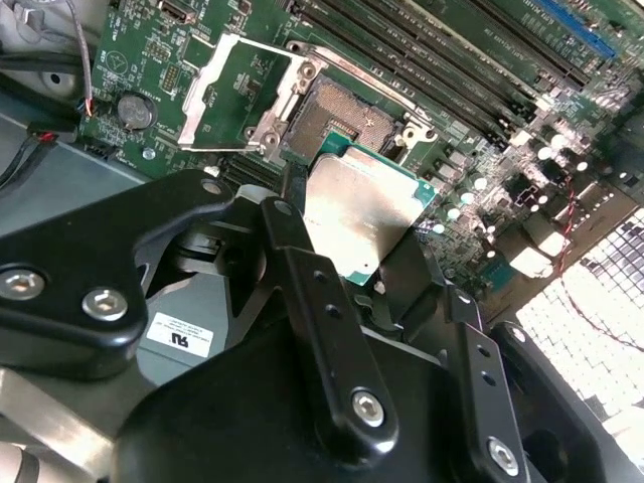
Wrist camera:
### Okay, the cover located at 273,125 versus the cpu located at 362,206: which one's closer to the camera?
Should be the cpu.

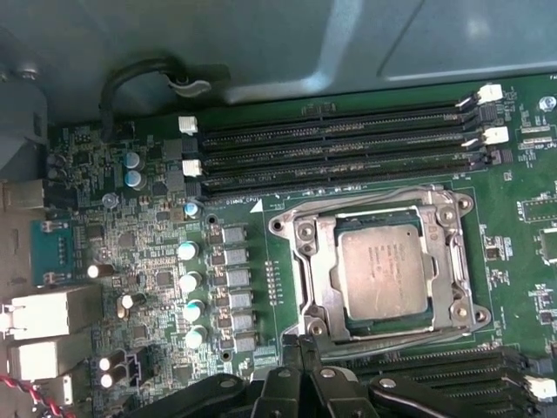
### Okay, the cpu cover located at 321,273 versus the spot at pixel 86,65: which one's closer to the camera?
Should be the spot at pixel 86,65.

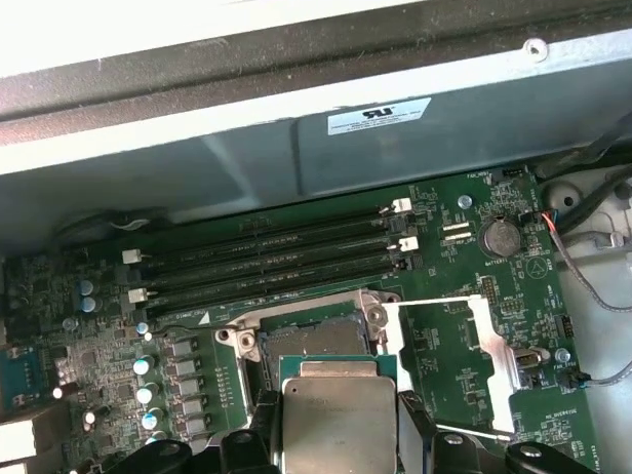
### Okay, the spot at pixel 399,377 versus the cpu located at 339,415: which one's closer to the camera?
Should be the cpu located at 339,415.

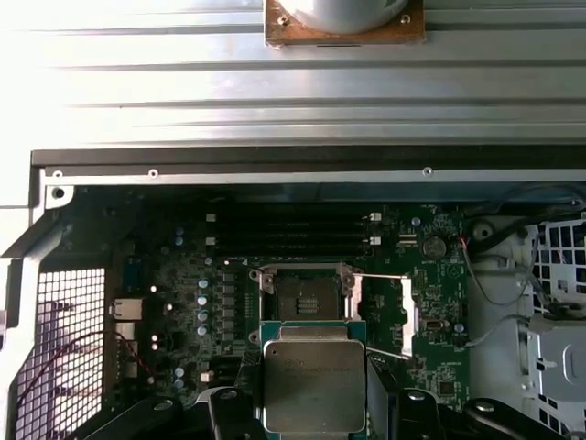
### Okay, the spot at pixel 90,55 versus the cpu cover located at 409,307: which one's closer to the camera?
Should be the cpu cover located at 409,307.

